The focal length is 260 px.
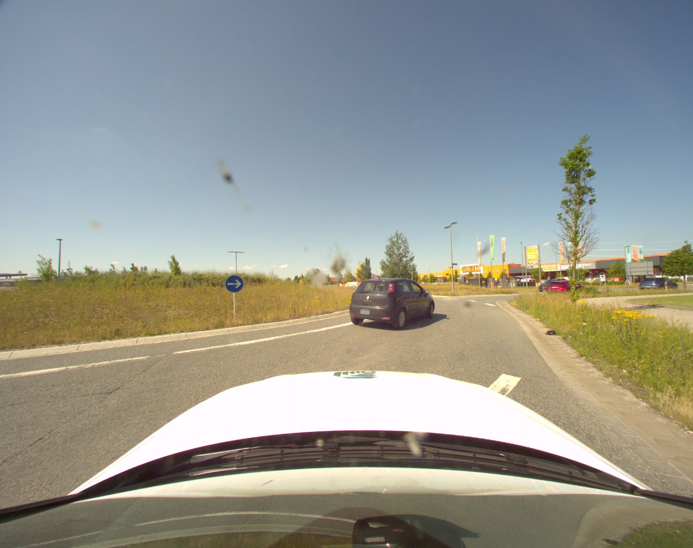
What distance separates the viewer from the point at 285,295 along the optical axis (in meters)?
13.1

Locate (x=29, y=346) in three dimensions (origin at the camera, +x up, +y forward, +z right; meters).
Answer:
(-1.64, 5.78, -7.18)

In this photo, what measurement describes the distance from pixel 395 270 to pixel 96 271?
136 feet

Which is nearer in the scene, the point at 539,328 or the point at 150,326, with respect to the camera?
the point at 539,328

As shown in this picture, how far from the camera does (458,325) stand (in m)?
7.87

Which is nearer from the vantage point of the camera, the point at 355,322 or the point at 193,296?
the point at 355,322

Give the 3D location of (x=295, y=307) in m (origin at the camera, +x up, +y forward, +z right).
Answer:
(-1.33, 9.95, -2.13)

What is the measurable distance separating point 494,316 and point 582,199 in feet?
16.9

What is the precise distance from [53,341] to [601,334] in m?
12.4

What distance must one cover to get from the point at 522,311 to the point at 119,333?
45.6ft

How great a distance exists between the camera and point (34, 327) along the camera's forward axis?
7656 millimetres

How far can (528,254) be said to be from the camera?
143ft

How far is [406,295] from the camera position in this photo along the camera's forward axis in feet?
25.9

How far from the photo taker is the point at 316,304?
11126 millimetres

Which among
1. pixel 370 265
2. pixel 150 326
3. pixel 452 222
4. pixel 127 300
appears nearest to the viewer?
pixel 150 326

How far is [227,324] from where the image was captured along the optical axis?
26.5 feet

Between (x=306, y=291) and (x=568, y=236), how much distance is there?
12.1 meters

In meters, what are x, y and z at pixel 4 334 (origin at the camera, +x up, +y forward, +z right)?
(-1.49, 6.37, -8.53)

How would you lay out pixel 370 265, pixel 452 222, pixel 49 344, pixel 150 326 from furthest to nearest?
pixel 370 265
pixel 452 222
pixel 150 326
pixel 49 344

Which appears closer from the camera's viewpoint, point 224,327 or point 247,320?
point 224,327

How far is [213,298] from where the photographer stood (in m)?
10.8

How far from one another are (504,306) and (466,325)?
22.8 feet

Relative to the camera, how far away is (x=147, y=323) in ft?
26.6
